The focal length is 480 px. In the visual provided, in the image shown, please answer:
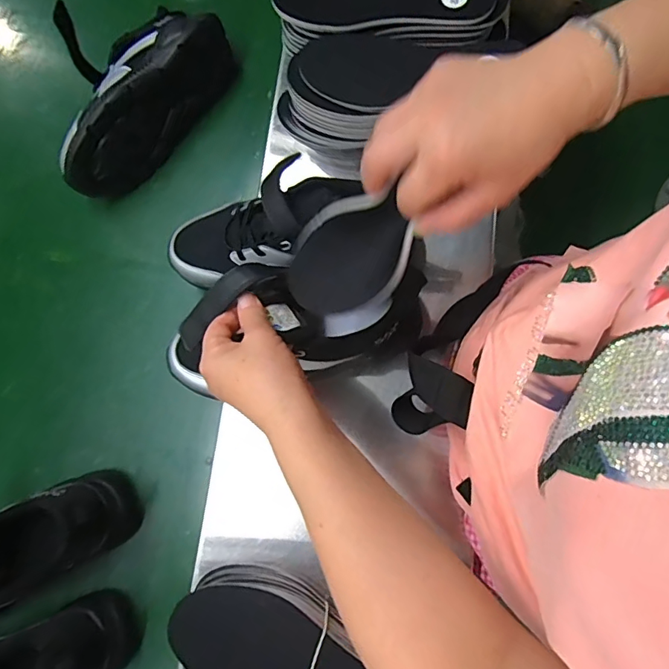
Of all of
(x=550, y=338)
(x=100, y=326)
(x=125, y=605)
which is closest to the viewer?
(x=550, y=338)

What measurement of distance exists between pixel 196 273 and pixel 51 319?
0.191 meters

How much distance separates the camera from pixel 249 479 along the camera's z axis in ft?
1.467

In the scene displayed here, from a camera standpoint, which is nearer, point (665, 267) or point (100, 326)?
point (665, 267)

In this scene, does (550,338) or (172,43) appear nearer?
(550,338)

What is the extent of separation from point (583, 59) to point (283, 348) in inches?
9.07

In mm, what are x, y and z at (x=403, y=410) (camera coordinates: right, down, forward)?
(53, 59, 376)

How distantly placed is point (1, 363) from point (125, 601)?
0.880 ft

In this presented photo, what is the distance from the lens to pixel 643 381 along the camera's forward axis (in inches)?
6.88

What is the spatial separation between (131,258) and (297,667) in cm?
40.2

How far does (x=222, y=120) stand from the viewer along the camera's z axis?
0.549 metres

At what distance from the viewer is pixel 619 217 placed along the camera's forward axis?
132.2cm

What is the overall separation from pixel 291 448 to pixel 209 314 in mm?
133

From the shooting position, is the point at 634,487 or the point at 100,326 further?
the point at 100,326

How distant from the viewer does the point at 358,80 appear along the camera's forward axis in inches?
17.90

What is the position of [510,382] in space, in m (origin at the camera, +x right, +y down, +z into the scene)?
(0.103, 0.028, 0.281)

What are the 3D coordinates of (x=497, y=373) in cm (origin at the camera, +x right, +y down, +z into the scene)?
(9.8, 2.3, 29.0)

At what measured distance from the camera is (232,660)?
14.35 inches

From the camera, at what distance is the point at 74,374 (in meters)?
0.502

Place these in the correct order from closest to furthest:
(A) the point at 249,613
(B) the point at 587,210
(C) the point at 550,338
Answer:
1. (C) the point at 550,338
2. (A) the point at 249,613
3. (B) the point at 587,210

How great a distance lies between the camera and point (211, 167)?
1.754 feet

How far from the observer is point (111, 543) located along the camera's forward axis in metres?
0.449

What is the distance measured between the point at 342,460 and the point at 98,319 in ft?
1.124
